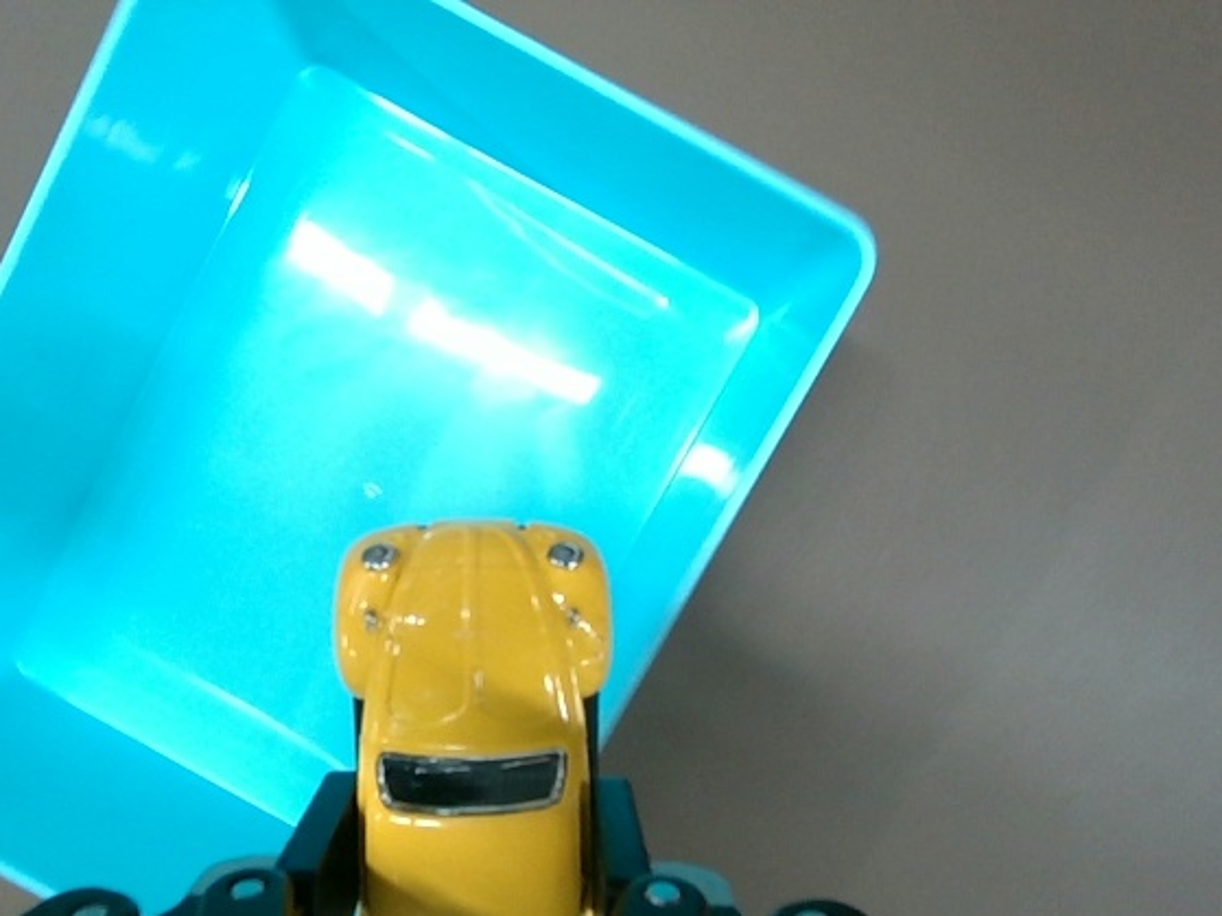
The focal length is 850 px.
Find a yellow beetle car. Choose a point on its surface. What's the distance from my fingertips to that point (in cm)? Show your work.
Where the fingertips would meet: at (476, 854), depth ≈ 16.4 cm
Yellow beetle car: at (471, 621), depth ≈ 14.2 cm
Ahead = object depth − fingertip depth = 14.2 − 16.4 = -2.2 cm
Right of the fingertips ≈ 0.1 cm
Down from the fingertips ≈ -4.8 cm
Straight-line distance = √(ahead² + right² + down²) = √((-2.2)² + 0.1² + (-4.8)²) = 5.3 cm
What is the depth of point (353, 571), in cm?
14.9
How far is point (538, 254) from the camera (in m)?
0.358
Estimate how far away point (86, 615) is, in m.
0.380
